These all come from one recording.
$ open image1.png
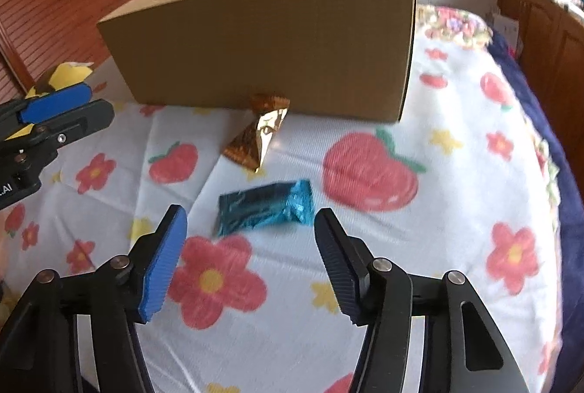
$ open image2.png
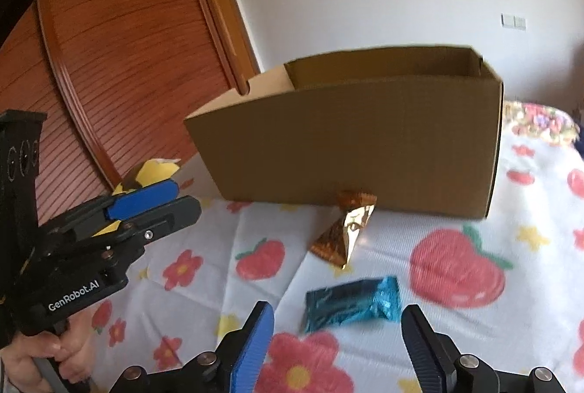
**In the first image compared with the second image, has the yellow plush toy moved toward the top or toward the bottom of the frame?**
toward the top

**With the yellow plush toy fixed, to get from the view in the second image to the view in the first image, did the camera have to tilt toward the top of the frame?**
no

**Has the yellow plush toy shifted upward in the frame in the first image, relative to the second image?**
yes

